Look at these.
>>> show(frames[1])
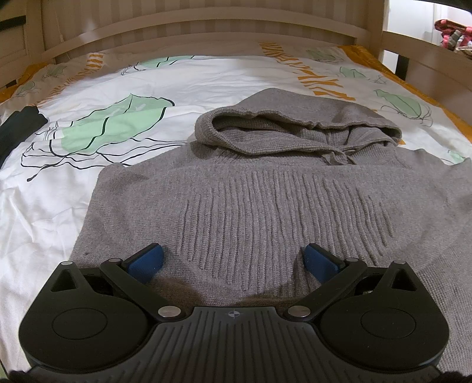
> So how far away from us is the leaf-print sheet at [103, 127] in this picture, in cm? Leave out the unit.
28.6
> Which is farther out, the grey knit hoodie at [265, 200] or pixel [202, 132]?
pixel [202, 132]
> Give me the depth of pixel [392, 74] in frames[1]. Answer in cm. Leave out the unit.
59.0
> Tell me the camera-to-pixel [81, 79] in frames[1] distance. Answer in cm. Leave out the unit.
60.1
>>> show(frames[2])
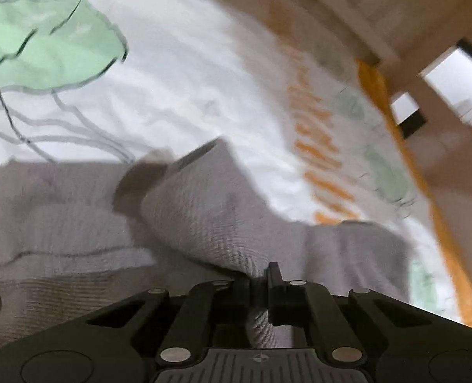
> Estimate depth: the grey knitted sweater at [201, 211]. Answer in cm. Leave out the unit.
15.5
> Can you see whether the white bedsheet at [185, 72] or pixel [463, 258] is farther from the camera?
pixel [463, 258]
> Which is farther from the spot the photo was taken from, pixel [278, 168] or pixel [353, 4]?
pixel [353, 4]
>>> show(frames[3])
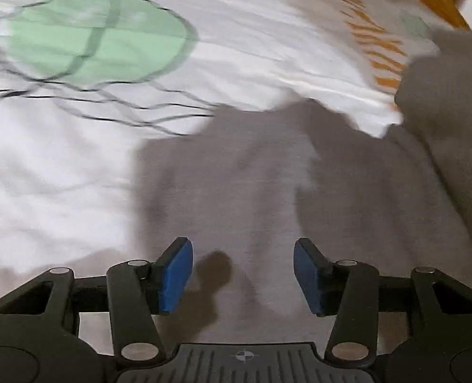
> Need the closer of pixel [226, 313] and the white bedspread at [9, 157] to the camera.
pixel [226, 313]
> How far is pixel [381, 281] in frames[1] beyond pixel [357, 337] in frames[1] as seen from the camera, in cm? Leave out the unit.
2.1
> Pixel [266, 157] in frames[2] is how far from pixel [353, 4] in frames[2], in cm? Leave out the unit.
93.6
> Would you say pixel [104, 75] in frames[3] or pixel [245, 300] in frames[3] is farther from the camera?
pixel [104, 75] in frames[3]
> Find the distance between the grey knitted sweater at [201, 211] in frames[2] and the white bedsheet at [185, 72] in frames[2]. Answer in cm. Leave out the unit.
24.2
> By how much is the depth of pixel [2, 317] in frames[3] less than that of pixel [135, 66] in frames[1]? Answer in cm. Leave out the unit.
54.0
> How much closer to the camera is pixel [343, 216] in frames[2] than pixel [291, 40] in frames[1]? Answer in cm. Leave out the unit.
44.9
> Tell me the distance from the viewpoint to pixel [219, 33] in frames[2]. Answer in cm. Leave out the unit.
45.8
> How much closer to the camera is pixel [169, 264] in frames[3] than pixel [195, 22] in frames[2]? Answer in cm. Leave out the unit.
32.1
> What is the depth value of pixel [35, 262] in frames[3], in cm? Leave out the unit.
17.3
